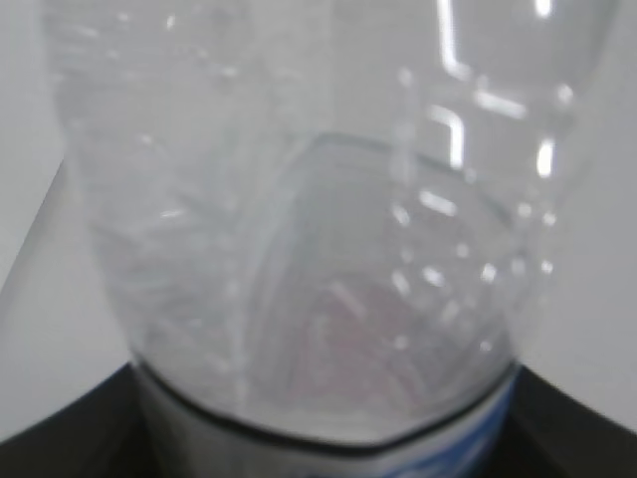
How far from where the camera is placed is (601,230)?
0.206 metres

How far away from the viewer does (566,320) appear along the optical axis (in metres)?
0.191

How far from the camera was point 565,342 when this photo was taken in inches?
7.37

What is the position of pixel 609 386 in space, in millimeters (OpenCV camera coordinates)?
(102, 58, 174)

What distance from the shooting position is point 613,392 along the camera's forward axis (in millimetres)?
172

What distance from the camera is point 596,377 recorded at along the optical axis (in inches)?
6.97

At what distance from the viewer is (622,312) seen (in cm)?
18.5

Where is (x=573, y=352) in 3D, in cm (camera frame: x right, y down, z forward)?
(9.5, 4.9, 18.5)

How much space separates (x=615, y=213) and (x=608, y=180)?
17mm

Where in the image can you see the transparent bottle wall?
(318, 229)

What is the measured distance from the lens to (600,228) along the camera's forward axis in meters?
0.206

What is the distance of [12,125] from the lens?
204 mm
